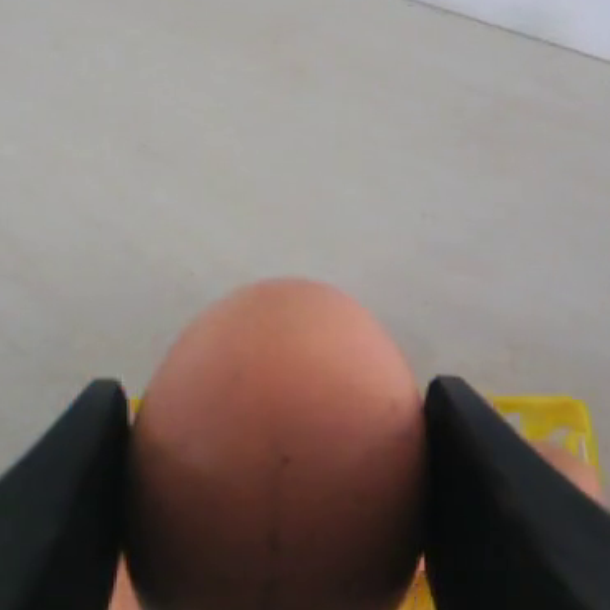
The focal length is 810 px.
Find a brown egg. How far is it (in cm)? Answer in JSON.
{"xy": [277, 459], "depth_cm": 9.5}
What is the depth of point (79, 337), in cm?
41.1
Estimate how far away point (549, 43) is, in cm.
49.9
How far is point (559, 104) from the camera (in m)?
0.46
